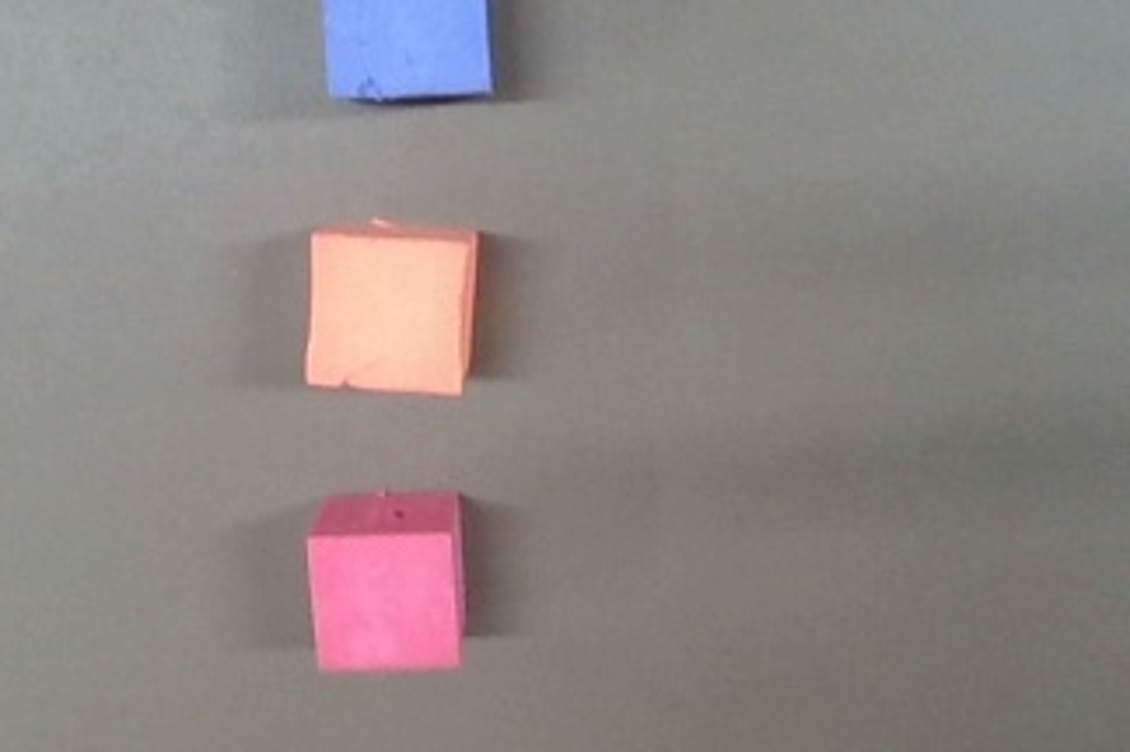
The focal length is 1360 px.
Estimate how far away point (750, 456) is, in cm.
60.0
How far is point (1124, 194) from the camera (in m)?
0.567
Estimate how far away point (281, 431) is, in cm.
60.5
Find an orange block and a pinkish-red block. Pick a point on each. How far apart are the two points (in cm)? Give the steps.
Orange block: at (397, 285), depth ≈ 52.8 cm
Pinkish-red block: at (379, 547), depth ≈ 55.4 cm
Gap across the image ≈ 10.4 cm
Depth gap = 55.4 - 52.8 = 2.6 cm
Total distance = √(gap across the image² + depth gap²) = √(10.4² + 2.6²) = 10.7 cm
